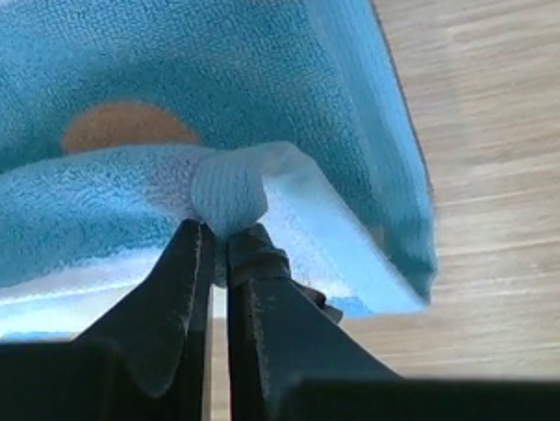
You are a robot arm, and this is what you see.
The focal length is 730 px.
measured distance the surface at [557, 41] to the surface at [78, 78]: 12.6 cm
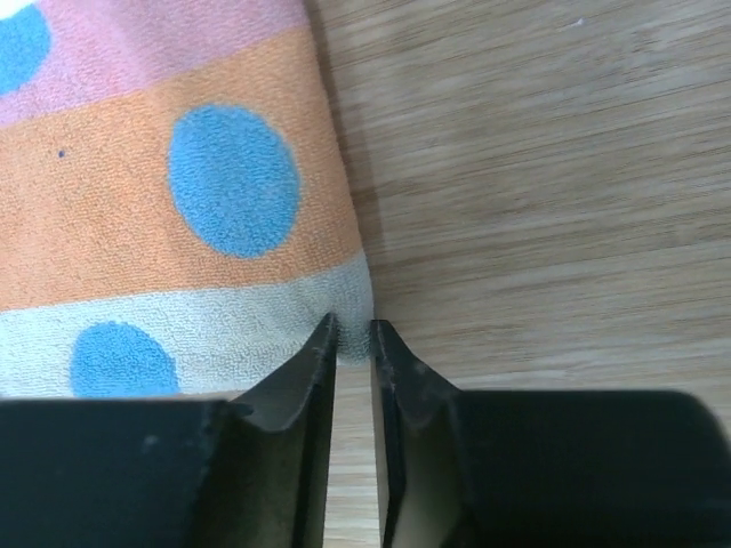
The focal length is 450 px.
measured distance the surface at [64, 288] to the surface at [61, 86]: 7.2 cm
